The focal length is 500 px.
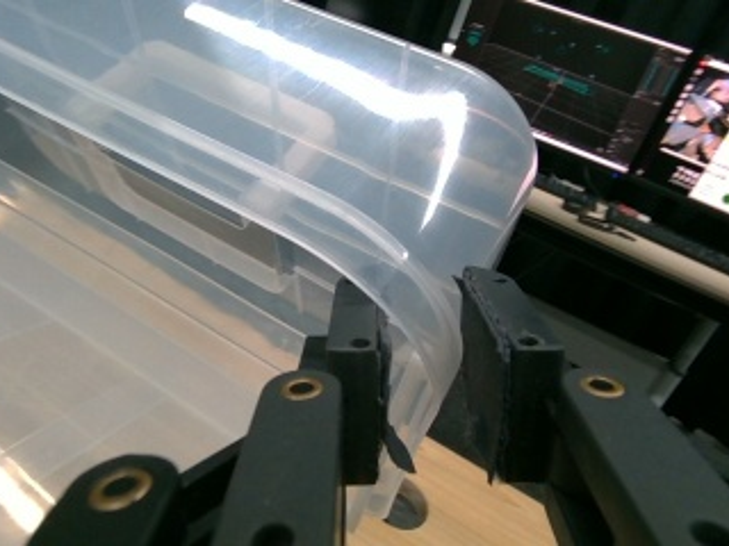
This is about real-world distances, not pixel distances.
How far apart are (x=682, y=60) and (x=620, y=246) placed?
64.1 cm

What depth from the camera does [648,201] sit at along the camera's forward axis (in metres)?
1.414

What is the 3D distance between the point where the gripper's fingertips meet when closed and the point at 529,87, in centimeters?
152.1

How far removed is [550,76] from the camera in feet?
4.635

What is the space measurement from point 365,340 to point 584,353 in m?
1.652

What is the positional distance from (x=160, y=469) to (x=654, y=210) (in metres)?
1.625

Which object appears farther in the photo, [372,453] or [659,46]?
[659,46]

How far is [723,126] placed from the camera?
1.257 metres

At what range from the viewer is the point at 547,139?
1464 mm

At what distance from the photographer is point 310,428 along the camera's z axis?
0.062m

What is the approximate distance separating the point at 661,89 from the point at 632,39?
157mm

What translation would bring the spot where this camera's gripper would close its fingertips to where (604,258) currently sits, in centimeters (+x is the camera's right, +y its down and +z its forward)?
(47.2, -3.6, 86.9)

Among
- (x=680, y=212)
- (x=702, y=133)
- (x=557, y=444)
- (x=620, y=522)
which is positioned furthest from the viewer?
(x=680, y=212)

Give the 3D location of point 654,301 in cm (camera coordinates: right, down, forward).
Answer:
(103.4, 10.1, 172.2)

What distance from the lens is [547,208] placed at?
1118mm

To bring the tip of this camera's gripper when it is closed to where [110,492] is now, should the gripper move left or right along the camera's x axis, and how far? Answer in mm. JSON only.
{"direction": "left", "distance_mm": 41}

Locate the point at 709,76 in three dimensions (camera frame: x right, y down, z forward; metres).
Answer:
(0.893, -0.510, 1.243)

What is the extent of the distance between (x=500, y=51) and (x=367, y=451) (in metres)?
1.583

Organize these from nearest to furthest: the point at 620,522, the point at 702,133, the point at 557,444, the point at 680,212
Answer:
the point at 620,522 < the point at 557,444 < the point at 702,133 < the point at 680,212

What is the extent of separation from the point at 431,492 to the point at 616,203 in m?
1.306

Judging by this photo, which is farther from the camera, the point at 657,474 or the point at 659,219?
the point at 659,219

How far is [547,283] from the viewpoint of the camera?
5.990 feet

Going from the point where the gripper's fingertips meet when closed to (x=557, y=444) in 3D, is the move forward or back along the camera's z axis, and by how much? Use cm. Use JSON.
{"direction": "back", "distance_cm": 3.8}

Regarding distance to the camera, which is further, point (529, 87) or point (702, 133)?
point (529, 87)

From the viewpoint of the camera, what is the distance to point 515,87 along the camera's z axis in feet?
4.792

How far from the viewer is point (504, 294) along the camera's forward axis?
0.093 m

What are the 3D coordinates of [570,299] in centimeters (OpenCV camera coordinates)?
(77.1, 9.8, 182.5)
